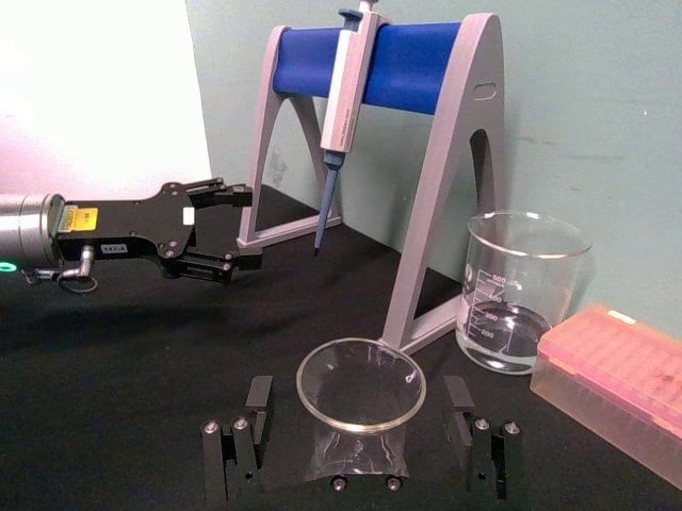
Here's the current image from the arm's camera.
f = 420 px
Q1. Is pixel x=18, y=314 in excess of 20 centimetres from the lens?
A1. yes

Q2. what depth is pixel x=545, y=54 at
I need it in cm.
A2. Roughly 35.4 centimetres from the viewpoint.

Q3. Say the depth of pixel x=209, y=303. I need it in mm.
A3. Pixel x=209, y=303 sits about 454 millimetres away.

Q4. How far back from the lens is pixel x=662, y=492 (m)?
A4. The camera is 0.267 metres from pixel x=662, y=492.

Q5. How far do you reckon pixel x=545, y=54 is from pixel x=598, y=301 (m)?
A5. It comes to 0.222 metres.

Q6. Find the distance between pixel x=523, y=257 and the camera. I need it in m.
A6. Pixel x=523, y=257 sits about 0.308 metres away.

